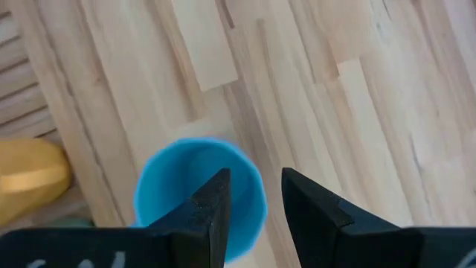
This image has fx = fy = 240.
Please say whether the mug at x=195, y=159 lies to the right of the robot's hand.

No

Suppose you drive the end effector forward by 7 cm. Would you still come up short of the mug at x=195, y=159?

Yes

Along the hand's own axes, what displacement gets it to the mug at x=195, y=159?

Left by 5.3 cm, then down by 5.6 cm, then forward by 13.1 cm

